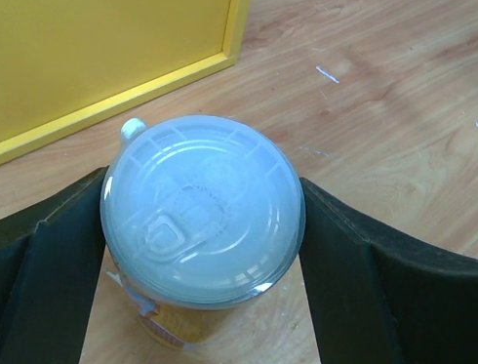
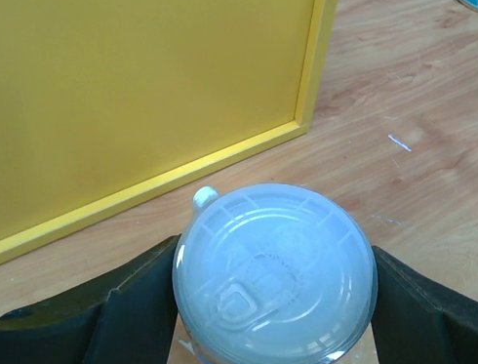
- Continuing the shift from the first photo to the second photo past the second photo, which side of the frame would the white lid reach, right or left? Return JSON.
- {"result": "right"}
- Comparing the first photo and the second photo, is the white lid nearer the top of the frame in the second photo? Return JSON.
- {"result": "no"}
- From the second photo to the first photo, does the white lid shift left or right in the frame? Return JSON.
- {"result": "left"}
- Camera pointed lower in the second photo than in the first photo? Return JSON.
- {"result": "no"}
